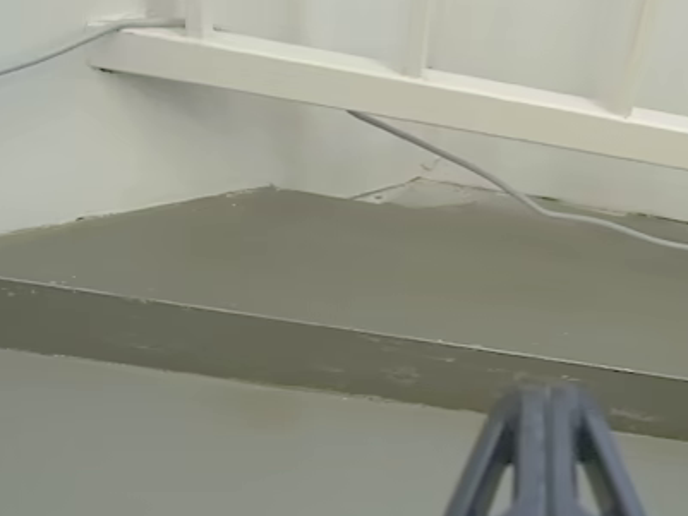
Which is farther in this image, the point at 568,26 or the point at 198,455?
the point at 568,26

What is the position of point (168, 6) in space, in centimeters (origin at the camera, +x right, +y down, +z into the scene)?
(-14.7, -21.8, 80.3)

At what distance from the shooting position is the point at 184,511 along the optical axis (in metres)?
0.66

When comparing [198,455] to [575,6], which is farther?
[575,6]

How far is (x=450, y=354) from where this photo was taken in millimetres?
743

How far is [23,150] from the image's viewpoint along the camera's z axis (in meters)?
0.81

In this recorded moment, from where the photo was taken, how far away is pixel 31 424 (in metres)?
0.73

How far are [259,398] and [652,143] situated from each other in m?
0.43

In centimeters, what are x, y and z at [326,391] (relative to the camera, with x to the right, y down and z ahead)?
(-1.5, 12.4, 78.3)

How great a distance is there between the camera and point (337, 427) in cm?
74.4

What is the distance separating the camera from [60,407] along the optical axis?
753 millimetres

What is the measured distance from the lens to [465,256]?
87.7 cm

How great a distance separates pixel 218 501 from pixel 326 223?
13.68 inches

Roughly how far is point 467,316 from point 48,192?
1.317 ft

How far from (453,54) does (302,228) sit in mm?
287

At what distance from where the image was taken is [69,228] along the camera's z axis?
85.9cm

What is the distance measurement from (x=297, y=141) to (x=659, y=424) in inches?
19.68

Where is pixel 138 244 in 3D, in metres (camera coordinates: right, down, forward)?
(-0.190, -0.010, 0.849)

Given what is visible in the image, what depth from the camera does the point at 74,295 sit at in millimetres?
780

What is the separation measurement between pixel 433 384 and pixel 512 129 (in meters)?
0.25
